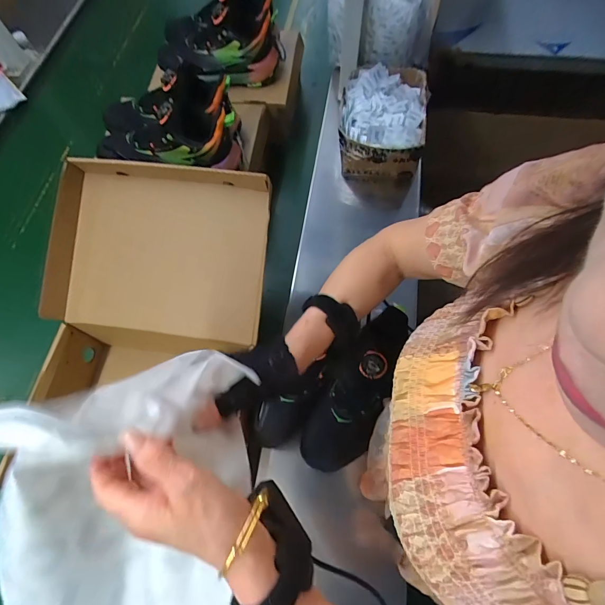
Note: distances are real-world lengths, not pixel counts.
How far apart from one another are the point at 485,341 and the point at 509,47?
4.044 ft

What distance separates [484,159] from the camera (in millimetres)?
1190

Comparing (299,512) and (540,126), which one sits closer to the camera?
(299,512)

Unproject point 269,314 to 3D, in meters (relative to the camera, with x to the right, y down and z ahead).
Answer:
(-0.065, 0.025, 0.705)

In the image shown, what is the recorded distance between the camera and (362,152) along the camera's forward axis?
727 mm

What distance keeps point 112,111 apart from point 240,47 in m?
0.278

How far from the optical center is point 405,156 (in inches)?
28.52

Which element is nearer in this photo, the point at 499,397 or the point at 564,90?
the point at 499,397

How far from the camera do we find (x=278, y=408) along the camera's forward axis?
20.81 inches

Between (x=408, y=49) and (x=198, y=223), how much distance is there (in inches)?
28.73

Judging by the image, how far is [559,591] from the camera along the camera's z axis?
172mm

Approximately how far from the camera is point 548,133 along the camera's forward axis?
1100 millimetres

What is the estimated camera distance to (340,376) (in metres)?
0.527

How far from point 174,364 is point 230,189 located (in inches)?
14.70

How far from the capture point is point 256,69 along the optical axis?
0.744m

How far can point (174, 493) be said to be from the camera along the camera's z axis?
235mm

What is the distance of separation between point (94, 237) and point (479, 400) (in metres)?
0.584

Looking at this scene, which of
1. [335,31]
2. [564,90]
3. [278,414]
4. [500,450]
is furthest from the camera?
[564,90]

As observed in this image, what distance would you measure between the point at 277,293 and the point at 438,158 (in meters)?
0.790

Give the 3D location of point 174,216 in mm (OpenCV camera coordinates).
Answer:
(-204, -138, 571)

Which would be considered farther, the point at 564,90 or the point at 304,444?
the point at 564,90

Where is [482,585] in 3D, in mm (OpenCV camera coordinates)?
(110, 173, 218)

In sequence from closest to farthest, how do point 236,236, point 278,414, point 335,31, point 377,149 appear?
point 278,414, point 236,236, point 377,149, point 335,31
